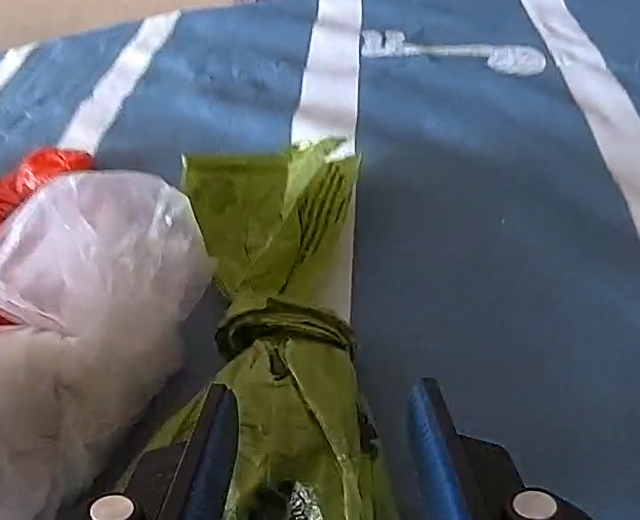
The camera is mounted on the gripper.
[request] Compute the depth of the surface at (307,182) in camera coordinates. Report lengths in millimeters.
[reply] 195 millimeters
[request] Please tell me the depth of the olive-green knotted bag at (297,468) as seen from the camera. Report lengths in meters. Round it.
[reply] 0.13 meters
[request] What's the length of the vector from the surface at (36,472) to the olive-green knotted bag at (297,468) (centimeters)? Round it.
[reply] 7 centimeters
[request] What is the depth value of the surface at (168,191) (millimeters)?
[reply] 160 millimeters
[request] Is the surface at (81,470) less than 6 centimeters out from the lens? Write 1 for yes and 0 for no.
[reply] 0
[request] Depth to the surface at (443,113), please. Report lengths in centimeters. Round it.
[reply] 25 centimeters
